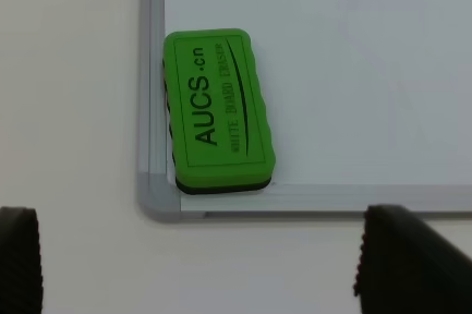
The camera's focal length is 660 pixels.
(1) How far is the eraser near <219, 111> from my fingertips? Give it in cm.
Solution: 29.0
